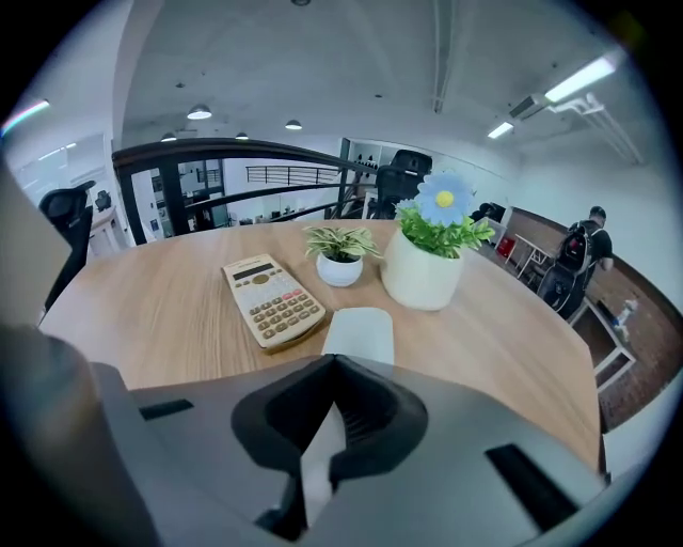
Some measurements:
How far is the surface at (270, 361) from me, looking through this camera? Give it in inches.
5.2 in
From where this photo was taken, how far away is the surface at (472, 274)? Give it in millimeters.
348 mm
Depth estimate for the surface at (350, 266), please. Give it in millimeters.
203 mm
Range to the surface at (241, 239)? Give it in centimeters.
30.7 cm
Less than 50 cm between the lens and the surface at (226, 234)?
yes
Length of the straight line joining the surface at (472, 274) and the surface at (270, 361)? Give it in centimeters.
47.0 cm
